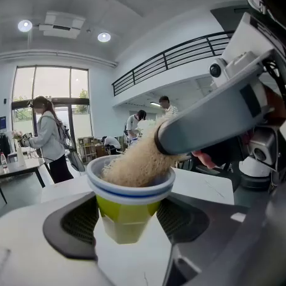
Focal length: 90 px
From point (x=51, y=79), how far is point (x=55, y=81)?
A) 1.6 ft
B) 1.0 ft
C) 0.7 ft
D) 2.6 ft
C
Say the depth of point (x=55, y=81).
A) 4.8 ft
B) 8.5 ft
B
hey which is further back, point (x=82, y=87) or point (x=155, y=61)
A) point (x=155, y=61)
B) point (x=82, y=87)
B
